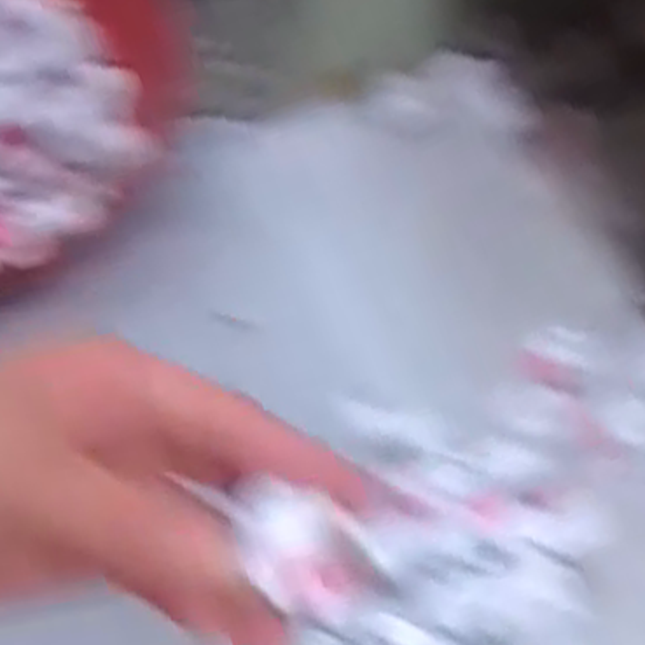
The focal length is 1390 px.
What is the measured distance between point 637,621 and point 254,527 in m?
0.210

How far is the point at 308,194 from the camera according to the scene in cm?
58.7

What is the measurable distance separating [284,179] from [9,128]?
11.5cm

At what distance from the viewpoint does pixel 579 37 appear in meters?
0.666

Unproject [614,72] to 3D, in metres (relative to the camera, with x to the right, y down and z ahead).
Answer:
(0.133, -0.114, 0.675)

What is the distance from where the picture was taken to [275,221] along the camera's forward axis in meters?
0.578

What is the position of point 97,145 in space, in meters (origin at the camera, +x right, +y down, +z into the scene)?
(-0.093, -0.072, 0.572)

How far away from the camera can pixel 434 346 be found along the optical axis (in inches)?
21.28

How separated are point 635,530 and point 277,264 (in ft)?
0.569

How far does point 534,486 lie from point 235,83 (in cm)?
26.4

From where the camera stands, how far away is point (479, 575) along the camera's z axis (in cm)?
48.7

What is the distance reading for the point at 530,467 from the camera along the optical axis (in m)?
0.508

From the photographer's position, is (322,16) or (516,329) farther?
(322,16)

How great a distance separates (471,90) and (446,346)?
138mm

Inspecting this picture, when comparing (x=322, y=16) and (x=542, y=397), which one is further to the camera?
(x=322, y=16)

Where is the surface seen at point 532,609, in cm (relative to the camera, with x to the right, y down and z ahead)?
(7.2, 9.9, 48.5)

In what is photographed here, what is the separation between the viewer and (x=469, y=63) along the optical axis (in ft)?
2.060

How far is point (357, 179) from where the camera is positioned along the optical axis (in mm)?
592

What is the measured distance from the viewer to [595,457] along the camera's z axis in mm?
515

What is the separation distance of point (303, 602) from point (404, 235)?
272 millimetres
